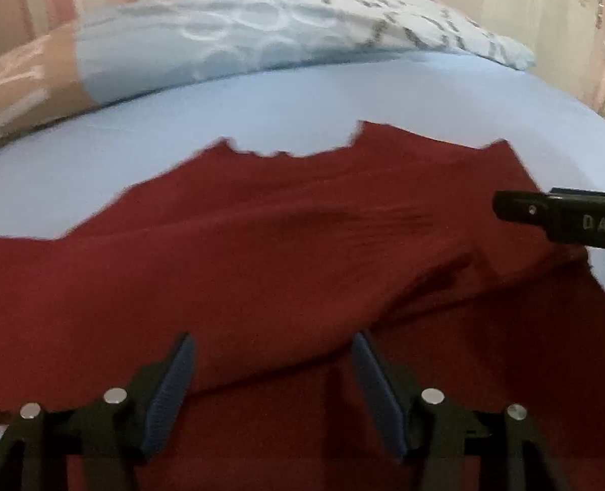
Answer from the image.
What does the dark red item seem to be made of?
It seems to be made of soft knitted fabric.
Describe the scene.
A dark red garment lies partly folded on a pale blue sheet, with a patterned pillow or cover behind it. Two dark gripper fingers with blue-grey pads reach in from the bottom, and a black object with light lettering juts in from the right.
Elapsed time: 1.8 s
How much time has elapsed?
1.8 s
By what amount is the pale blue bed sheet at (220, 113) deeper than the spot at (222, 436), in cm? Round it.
24
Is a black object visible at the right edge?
Yes, a black one.
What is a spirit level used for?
It is used to check whether a surface is level or upright.
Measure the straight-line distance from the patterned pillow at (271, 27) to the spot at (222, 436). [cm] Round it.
57
